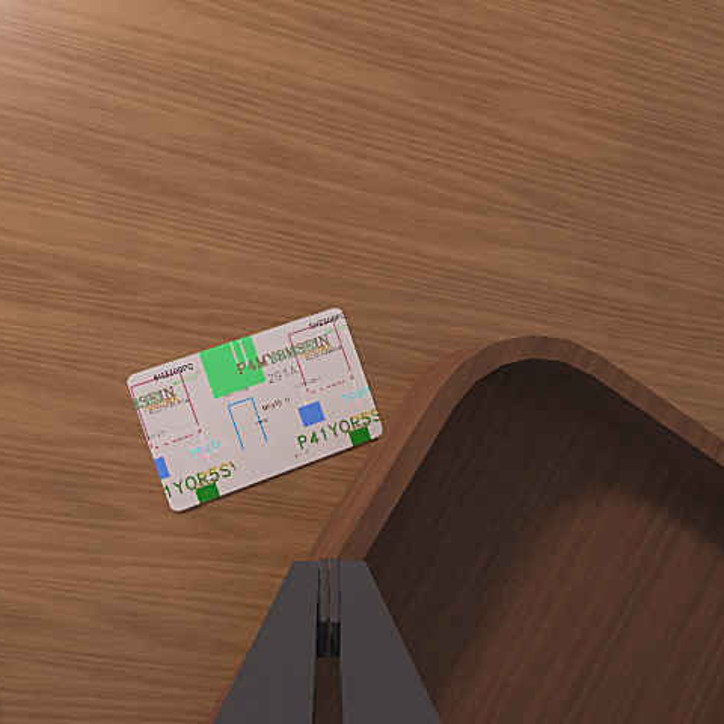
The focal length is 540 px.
- How far do the arm's fingertips sit from the card @ x=254, y=408?
a: 126 millimetres b: 77 millimetres
- b
- Say how far the tool tip is from pixel x=46, y=426.
a: 120 millimetres b: 58 millimetres
- a
- Horizontal and vertical move so the jaws point at pixel x=557, y=712?
a: 91 millimetres to the left / 97 millimetres up b: 91 millimetres to the right / 97 millimetres down c: 91 millimetres to the left / 97 millimetres down d: 91 millimetres to the right / 97 millimetres up
- b
- Where do I need to move, side to side and up and down, to be pointing at pixel x=257, y=377?
a: 28 millimetres to the left / 36 millimetres down b: 28 millimetres to the right / 36 millimetres up c: 28 millimetres to the right / 36 millimetres down d: 28 millimetres to the left / 36 millimetres up
- d
- What forward advance puts the fingertips level with pixel x=257, y=377?
a: 26 millimetres b: 36 millimetres c: 71 millimetres d: 51 millimetres
- c
